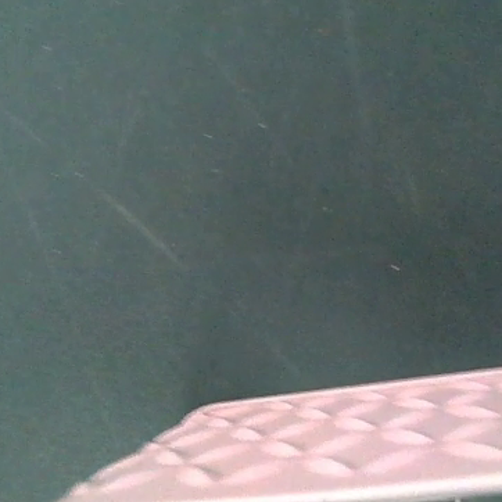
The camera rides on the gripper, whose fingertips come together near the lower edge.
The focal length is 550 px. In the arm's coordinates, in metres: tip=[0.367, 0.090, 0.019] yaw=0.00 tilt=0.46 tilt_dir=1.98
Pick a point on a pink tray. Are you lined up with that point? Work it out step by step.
Pink tray: pixel (386, 463)
Where the gripper would land: (356, 460)
Offset right in the image ≈ 0.010 m
Offset up in the image ≈ 0.012 m
Image right, in the arm's axes = (cos(yaw), sin(yaw)) = (cos(0.00), sin(0.00)) = (1.000, 0.000)
Image up, in the arm's axes = (-sin(yaw), cos(yaw)) = (0.000, 1.000)
Move = offset right × image right + offset up × image up = 0.010 × (1.000, 0.000) + 0.012 × (0.000, 1.000) = (0.010, 0.012) m
New position = tip + move = (0.367, 0.090) + (0.010, 0.012) = (0.377, 0.102) m
Distance to move = √(0.010² + 0.012²) = 0.016 m
Lined up (within 0.02 m)? 0.016 < 0.02, so yes
